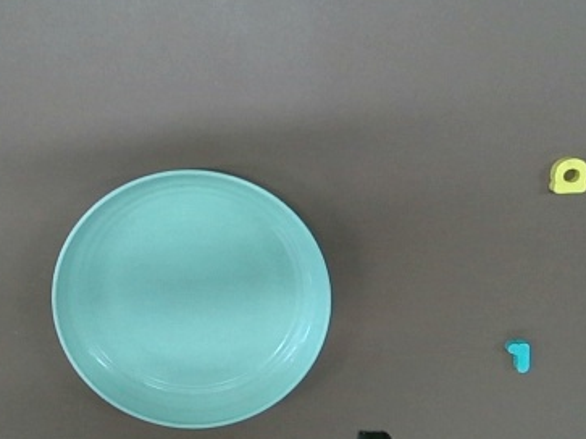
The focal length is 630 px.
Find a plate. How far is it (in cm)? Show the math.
Location: (192, 283)
Edges: (52, 298), (330, 298)
Apparent size = 330 − 52 = 278 px
Real size ≈ 19.7 cm
Depth = focal length × real size / apparent size = 630 × 19.7 / 278 = 44.6 cm
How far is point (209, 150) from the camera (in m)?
0.443
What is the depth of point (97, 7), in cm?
41.8
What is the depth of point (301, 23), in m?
0.421
